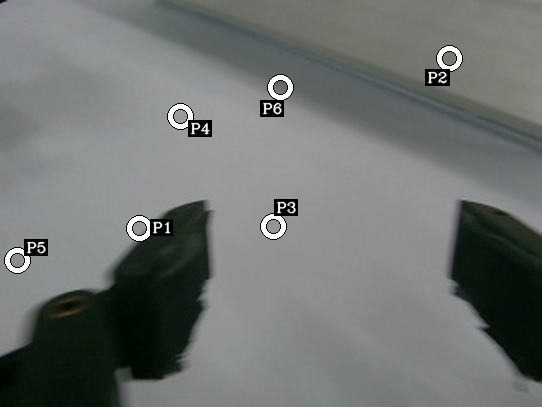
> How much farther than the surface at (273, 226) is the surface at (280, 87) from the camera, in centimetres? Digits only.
7
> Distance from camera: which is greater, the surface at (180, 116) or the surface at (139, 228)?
surface at (180, 116)
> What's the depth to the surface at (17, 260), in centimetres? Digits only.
22
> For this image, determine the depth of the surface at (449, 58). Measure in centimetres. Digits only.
24
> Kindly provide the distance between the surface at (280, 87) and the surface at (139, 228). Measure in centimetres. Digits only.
14
